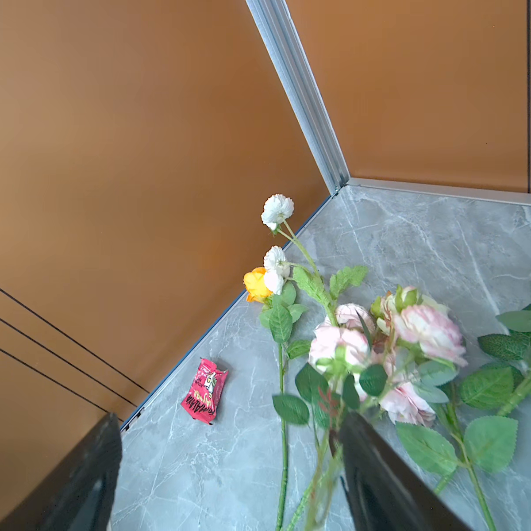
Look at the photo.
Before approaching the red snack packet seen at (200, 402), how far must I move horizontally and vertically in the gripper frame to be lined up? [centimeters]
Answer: left by 4.3cm, down by 32.9cm
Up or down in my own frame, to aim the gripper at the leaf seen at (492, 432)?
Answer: down
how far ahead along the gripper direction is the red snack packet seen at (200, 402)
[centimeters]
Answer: 27.1cm
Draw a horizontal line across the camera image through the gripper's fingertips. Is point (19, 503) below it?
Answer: yes
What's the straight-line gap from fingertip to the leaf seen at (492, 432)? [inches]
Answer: 12.1in
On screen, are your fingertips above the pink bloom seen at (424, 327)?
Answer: no
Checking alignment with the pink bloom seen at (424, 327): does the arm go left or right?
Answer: right
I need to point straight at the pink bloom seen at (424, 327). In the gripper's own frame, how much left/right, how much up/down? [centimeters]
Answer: right by 21.1cm, down by 11.9cm
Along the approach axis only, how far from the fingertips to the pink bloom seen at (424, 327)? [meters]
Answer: 0.188m
